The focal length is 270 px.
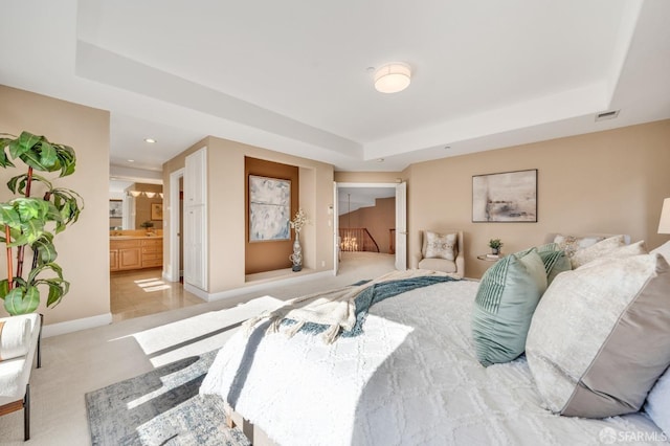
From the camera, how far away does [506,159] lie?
15.2 ft

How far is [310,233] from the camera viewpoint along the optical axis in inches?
228

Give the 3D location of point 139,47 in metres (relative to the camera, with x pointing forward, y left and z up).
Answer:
(2.44, 1.75, 1.58)

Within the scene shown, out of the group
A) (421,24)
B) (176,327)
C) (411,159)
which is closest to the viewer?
(421,24)

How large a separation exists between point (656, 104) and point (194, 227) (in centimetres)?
627

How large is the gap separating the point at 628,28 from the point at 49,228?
5406 mm

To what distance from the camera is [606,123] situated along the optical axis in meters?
3.55

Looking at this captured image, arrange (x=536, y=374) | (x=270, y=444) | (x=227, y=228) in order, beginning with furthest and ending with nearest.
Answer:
(x=227, y=228)
(x=270, y=444)
(x=536, y=374)

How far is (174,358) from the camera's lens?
2.34m

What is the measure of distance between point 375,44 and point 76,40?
2.41m

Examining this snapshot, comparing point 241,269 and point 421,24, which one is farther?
point 241,269

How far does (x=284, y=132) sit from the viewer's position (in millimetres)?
3975

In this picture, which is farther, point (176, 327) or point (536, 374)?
point (176, 327)

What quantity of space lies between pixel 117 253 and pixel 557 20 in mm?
8064

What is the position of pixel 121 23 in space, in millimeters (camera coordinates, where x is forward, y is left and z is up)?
(2143, 1682, 1574)

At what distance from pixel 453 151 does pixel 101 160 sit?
5100 mm

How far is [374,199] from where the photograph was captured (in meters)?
11.2

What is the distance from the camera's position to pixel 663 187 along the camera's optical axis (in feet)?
11.5

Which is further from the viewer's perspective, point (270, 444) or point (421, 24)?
point (421, 24)

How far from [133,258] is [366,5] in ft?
23.1

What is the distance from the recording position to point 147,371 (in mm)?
2154

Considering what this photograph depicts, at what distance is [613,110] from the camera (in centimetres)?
313

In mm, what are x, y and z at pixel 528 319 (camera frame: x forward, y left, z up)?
(1047, -745, -373)
